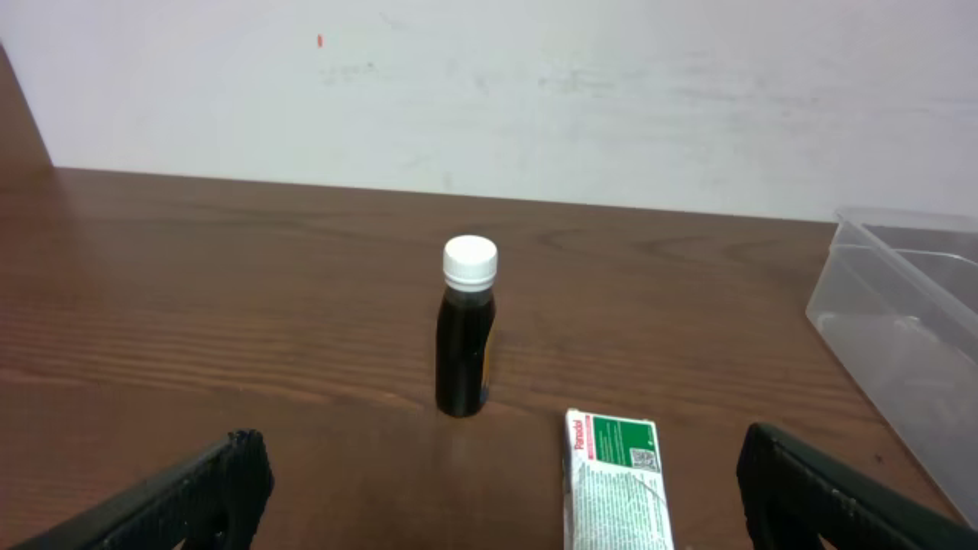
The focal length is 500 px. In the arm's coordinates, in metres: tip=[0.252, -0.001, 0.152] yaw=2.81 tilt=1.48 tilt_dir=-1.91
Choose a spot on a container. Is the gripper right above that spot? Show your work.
Container: at (894, 298)
Spot straight below the gripper: below the image
Gap right in the image ≈ 0.284 m
Gap up in the image ≈ 0.218 m
Image right, in the arm's axes = (cos(yaw), sin(yaw)) = (cos(2.81), sin(2.81)) = (-0.946, 0.326)
Image up, in the arm's axes = (-sin(yaw), cos(yaw)) = (-0.326, -0.946)
Move = gap right · image right + gap up · image up = 0.284 · (-0.946, 0.326) + 0.218 · (-0.326, -0.946) = (-0.340, -0.114) m
Target = tip + move = (0.252, -0.001) + (-0.340, -0.114) = (-0.088, -0.115) m
Length of the move = √((-0.340)² + (-0.114)²) = 0.359 m
Lined up (within 0.02 m)? 0.359 ≥ 0.02, so no
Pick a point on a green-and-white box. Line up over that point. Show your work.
Green-and-white box: at (616, 512)
Spot straight below the gripper: below the image
Gap right in the image ≈ 0.070 m
Gap up in the image ≈ 0.078 m
Image right, in the arm's axes = (cos(yaw), sin(yaw)) = (cos(2.81), sin(2.81)) = (-0.946, 0.326)
Image up, in the arm's axes = (-sin(yaw), cos(yaw)) = (-0.326, -0.946)
Move = gap right · image right + gap up · image up = 0.070 · (-0.946, 0.326) + 0.078 · (-0.326, -0.946) = (-0.092, -0.051) m
Target = tip + move = (0.252, -0.001) + (-0.092, -0.051) = (0.160, -0.052) m
Length of the move = √((-0.092)² + (-0.051)²) = 0.105 m
Already lined up (within 0.02 m)? 0.105 ≥ 0.02, so no
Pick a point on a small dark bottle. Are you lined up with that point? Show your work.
Small dark bottle: at (466, 315)
Spot straight below the gripper: below the image
Gap right in the image ≈ -0.008 m
Gap up in the image ≈ 0.164 m
Image right, in the arm's axes = (cos(yaw), sin(yaw)) = (cos(2.81), sin(2.81)) = (-0.946, 0.326)
Image up, in the arm's axes = (-sin(yaw), cos(yaw)) = (-0.326, -0.946)
Move = gap right · image right + gap up · image up = -0.008 · (-0.946, 0.326) + 0.164 · (-0.326, -0.946) = (-0.046, -0.158) m
Target = tip + move = (0.252, -0.001) + (-0.046, -0.158) = (0.206, -0.159) m
Length of the move = √((-0.046)² + (-0.158)²) = 0.165 m
Lined up (within 0.02 m)? 0.165 ≥ 0.02, so no
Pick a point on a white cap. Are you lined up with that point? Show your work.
White cap: at (469, 251)
Spot straight below the gripper: below the image
Gap right in the image ≈ -0.008 m
Gap up in the image ≈ 0.175 m
Image right, in the arm's axes = (cos(yaw), sin(yaw)) = (cos(2.81), sin(2.81)) = (-0.946, 0.326)
Image up, in the arm's axes = (-sin(yaw), cos(yaw)) = (-0.326, -0.946)
Move = gap right · image right + gap up · image up = -0.008 · (-0.946, 0.326) + 0.175 · (-0.326, -0.946) = (-0.049, -0.168) m
Target = tip + move = (0.252, -0.001) + (-0.049, -0.168) = (0.203, -0.169) m
Length of the move = √((-0.049)² + (-0.168)²) = 0.175 m
Lined up (within 0.02 m)? 0.175 ≥ 0.02, so no
